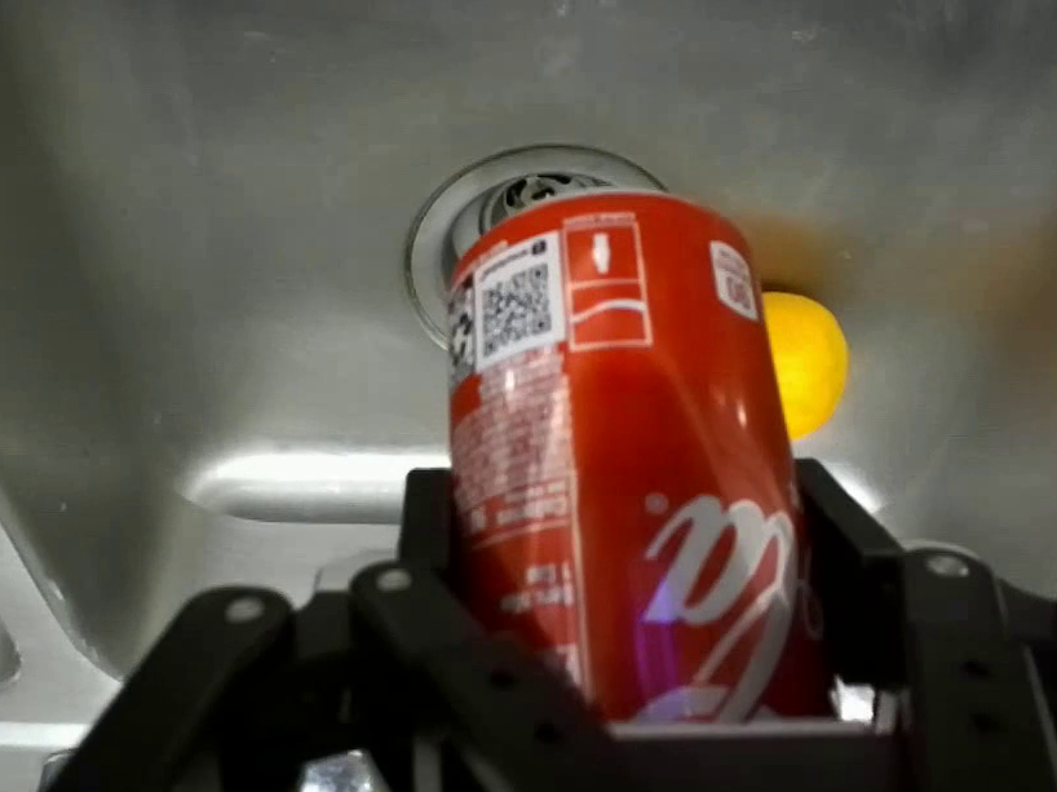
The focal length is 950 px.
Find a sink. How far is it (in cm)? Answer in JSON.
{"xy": [250, 244], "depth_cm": 36.7}
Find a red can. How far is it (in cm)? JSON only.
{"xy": [636, 372], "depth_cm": 13.7}
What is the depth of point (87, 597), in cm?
36.4
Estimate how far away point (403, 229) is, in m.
0.361
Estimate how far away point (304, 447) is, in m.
0.437
